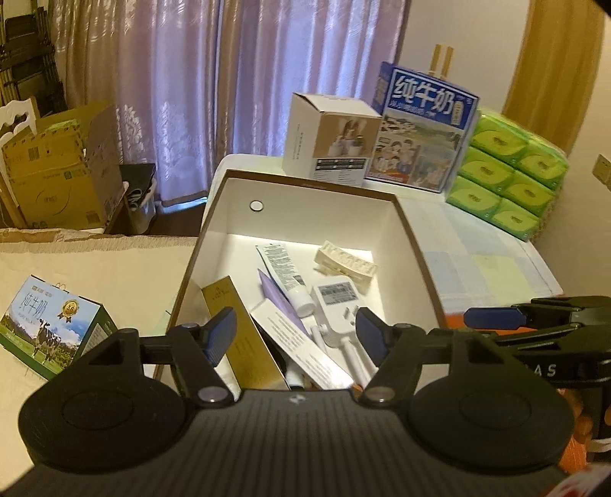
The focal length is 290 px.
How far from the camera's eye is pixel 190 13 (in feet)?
3.100

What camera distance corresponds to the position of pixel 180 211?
5.434 ft

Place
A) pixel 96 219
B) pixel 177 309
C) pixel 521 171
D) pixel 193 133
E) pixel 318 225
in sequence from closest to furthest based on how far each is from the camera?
pixel 177 309 → pixel 318 225 → pixel 521 171 → pixel 96 219 → pixel 193 133

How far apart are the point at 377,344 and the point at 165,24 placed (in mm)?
1528

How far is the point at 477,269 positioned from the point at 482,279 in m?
0.026

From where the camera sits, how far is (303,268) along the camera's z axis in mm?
423

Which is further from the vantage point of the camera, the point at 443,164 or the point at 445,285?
the point at 443,164

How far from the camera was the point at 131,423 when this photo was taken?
4.4 centimetres

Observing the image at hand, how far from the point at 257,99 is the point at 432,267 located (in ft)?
3.990

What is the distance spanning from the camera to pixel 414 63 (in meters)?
1.042

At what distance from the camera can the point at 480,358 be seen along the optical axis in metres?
0.072

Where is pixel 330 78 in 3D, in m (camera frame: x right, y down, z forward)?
(0.164, -0.824, 1.251)

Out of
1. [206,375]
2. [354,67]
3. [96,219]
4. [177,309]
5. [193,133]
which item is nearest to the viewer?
[206,375]

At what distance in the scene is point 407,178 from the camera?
65.4 centimetres

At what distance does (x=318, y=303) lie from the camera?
344mm

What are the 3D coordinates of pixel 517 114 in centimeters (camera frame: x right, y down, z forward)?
(66.8, -39.2, 60.7)

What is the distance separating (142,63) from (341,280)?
144.5 centimetres

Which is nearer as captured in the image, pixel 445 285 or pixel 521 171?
pixel 445 285

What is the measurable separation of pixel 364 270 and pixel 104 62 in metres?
1.580

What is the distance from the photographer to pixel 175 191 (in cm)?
161.6

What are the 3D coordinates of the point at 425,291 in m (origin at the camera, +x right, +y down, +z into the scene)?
(0.137, 0.052, 0.282)

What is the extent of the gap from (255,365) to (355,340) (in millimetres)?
152

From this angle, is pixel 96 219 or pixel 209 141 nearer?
pixel 96 219
